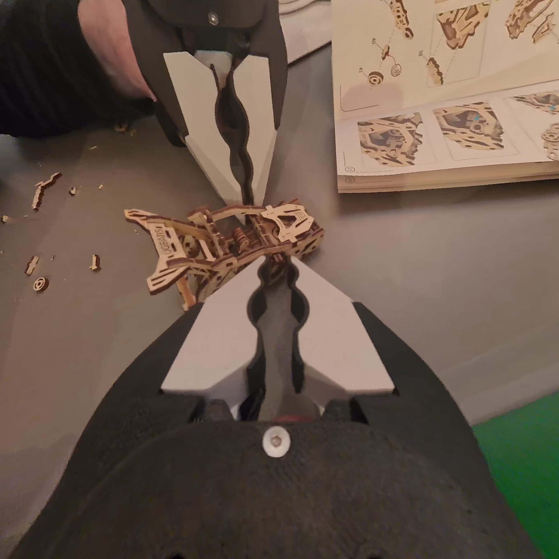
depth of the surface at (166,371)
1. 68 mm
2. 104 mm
1
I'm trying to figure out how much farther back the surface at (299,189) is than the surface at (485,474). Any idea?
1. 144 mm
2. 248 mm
1
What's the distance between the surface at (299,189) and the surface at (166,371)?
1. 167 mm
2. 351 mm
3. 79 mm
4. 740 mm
1
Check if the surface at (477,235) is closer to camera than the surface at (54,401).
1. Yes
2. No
1
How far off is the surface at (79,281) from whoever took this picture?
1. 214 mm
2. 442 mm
1
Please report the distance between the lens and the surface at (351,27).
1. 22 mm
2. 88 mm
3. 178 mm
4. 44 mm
3
